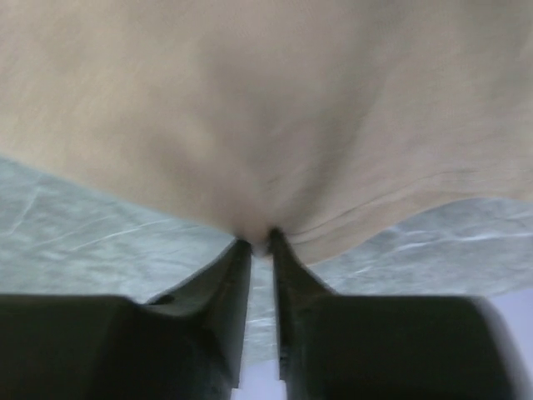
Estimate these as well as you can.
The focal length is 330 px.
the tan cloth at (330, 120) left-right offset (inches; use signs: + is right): +1
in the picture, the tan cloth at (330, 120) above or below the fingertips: above
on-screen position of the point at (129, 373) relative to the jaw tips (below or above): below
